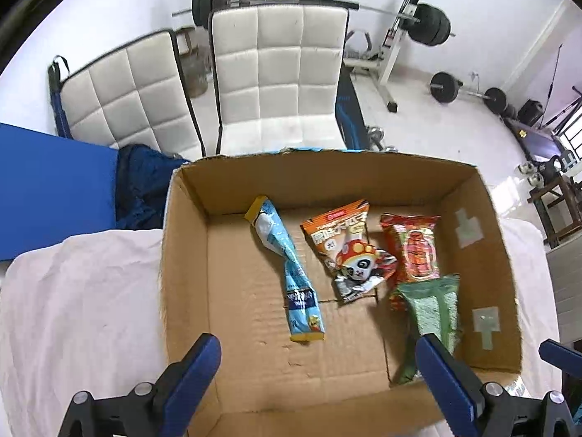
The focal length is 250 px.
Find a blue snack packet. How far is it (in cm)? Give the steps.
Pixel: (304, 318)
Opposite edges: (258, 196), (312, 340)
Apparent span = sqrt((312 - 258)^2 + (340 - 196)^2) = 154 px
Physical span ≈ 16.7 cm
Depth = focal length * physical span / apparent span = 250 * 16.7 / 154 = 27.1 cm
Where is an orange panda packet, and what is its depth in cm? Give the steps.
Pixel: (357, 266)
Opposite edges: (332, 210), (374, 287)
Apparent span = sqrt((374 - 332)^2 + (287 - 210)^2) = 88 px
Physical span ≈ 10.1 cm
Depth = focal length * physical span / apparent span = 250 * 10.1 / 88 = 28.7 cm
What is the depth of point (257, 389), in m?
0.24
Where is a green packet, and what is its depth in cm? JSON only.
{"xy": [431, 301], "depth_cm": 24.2}
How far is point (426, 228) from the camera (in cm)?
29.3
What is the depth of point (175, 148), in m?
0.66
